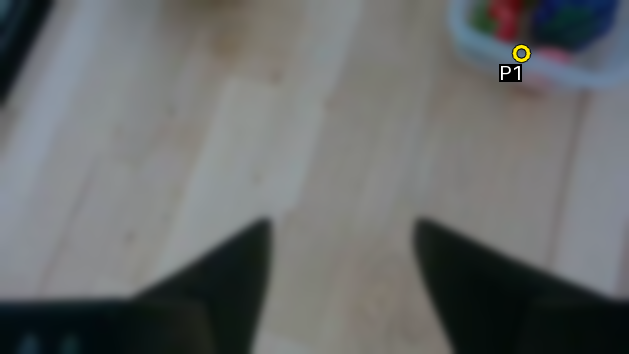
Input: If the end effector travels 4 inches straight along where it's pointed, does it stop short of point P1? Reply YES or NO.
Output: YES.
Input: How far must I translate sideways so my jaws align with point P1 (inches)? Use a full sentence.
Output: In the left-right direction, point P1 is displaced from the claw by 4.9 inches to the right.
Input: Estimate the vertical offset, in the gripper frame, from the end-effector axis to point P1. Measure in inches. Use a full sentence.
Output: Seen from the wrist camera, point P1 sits off the gripper axis vertically, at 2.5 inches up.
